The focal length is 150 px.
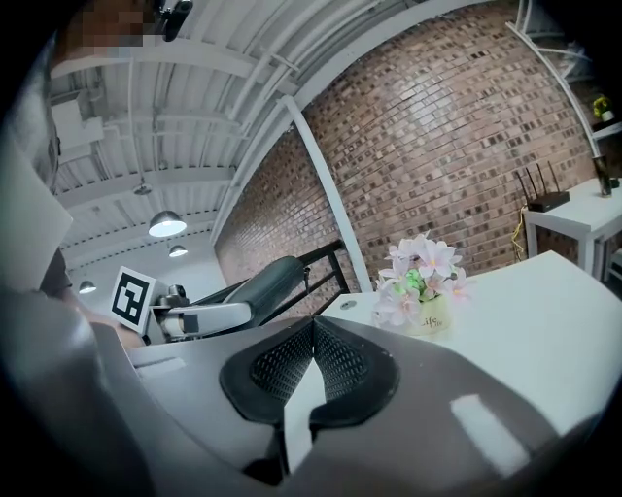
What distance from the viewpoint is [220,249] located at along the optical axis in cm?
428.0

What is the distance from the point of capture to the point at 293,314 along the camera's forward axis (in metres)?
2.193

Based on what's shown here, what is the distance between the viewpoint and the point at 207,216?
366.4 cm

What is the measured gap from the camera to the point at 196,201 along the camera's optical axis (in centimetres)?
290.5

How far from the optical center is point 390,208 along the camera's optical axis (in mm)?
984

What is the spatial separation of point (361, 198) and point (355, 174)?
20.3 centimetres

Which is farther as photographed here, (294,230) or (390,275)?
(294,230)

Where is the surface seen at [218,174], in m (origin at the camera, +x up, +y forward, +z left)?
(1.253, 2.221, 1.691)

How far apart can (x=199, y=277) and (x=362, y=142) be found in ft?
18.932

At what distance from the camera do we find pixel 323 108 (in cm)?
107.4

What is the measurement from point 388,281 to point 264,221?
6.784ft

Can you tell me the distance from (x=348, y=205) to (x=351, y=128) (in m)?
0.643

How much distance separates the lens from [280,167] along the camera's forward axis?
1612 mm

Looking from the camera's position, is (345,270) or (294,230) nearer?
(345,270)

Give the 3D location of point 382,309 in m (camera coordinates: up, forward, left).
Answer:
(-0.117, 0.237, -0.125)

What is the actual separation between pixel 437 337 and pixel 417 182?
3.152ft

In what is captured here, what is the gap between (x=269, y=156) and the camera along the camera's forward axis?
168.8 centimetres

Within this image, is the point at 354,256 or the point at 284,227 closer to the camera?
the point at 354,256

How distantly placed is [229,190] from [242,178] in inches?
14.39

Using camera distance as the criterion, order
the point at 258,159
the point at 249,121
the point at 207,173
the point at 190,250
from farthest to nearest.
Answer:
the point at 190,250
the point at 207,173
the point at 258,159
the point at 249,121

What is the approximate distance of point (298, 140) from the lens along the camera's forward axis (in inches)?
52.79

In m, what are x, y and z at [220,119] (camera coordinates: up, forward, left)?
(1.412, 1.201, 1.050)

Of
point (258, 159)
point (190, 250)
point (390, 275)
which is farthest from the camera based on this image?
point (190, 250)
